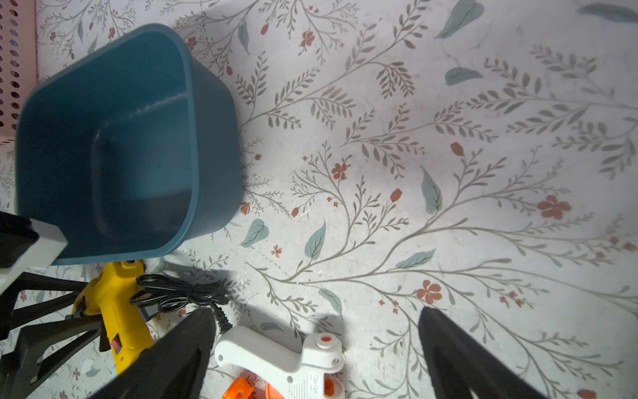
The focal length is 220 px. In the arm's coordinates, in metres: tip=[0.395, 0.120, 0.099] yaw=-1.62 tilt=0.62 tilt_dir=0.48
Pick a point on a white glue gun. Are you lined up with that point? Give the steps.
White glue gun: pixel (295, 373)
Spot straight below the gripper: (355, 270)
Error right in the picture ≈ -0.042 m
Error up in the picture ≈ -0.071 m
Picture right, in the arm's axes = (cos(yaw), sin(yaw)) = (cos(-1.62), sin(-1.62)) = (-0.049, -0.999)
Picture up, in the arm's axes = (-sin(yaw), cos(yaw)) = (0.999, -0.049)
Move = error right × picture right + error up × picture up = -0.042 × (-0.049, -0.999) + (-0.071) × (0.999, -0.049) = (-0.069, 0.045) m
New position = tip + move = (0.395, 0.120) + (-0.069, 0.045) = (0.326, 0.165) m
Distance to move = √((-0.069)² + 0.045²) = 0.082 m
Lined up (within 0.02 m)? 0.082 ≥ 0.02, so no
